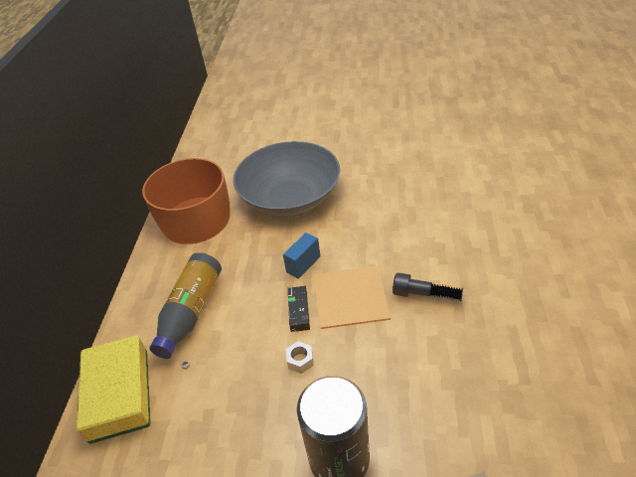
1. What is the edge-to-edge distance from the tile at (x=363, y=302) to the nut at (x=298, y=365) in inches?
Approximately 1.5 inches.
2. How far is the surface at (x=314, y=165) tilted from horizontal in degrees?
Approximately 47 degrees.
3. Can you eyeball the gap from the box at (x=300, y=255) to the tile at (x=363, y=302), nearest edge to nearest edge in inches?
Approximately 0.6 inches.
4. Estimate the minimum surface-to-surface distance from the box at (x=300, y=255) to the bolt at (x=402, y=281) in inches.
Approximately 4.8 inches.
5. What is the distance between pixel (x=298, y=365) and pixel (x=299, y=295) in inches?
Approximately 4.4 inches.
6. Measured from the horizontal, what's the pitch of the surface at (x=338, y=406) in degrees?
Approximately 0 degrees.
